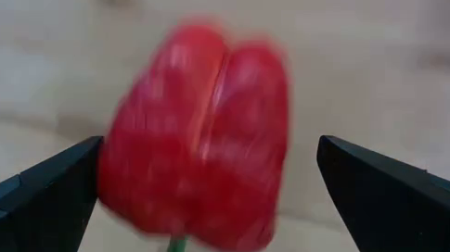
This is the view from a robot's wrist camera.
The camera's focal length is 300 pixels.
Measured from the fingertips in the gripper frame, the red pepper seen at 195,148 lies 0.9 centimetres left, 1.1 centimetres up and 1.5 centimetres back.
